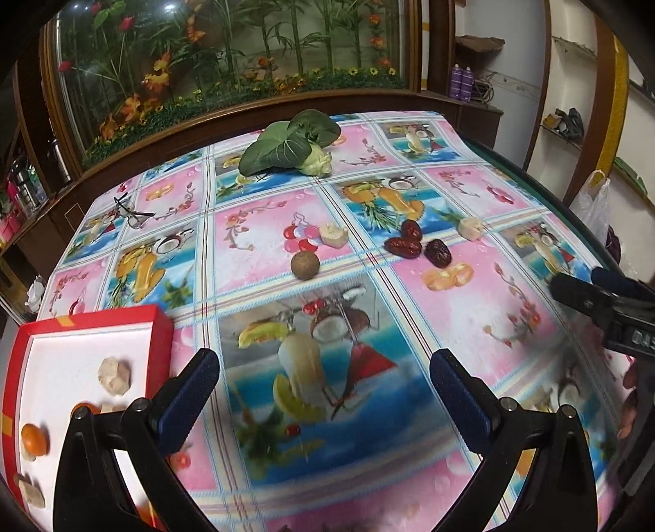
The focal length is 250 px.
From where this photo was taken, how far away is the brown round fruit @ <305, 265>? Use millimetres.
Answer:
182
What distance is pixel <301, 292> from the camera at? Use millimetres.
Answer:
186
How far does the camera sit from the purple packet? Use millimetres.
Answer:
not visible
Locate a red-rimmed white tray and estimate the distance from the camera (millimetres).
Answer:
<160, 327>, 146 mm
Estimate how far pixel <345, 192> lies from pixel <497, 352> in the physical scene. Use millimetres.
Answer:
223
